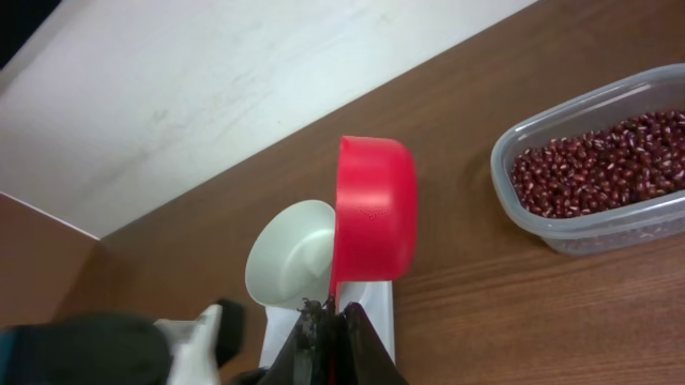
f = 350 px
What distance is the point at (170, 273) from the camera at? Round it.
The depth is 64 centimeters.
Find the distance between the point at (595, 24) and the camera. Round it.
Looks like 42 centimeters.
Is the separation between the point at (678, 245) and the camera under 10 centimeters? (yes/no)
No
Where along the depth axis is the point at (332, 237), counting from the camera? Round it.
Maybe 39 centimeters.
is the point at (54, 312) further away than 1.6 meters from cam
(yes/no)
No
